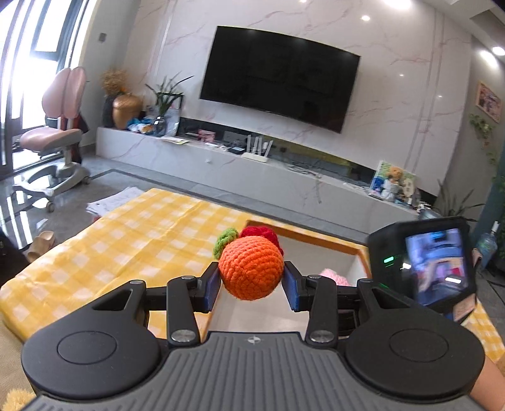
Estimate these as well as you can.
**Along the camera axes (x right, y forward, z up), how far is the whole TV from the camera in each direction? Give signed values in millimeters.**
185, 1561, 999

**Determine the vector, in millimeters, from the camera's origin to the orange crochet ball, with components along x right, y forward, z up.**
-1, 119, -31

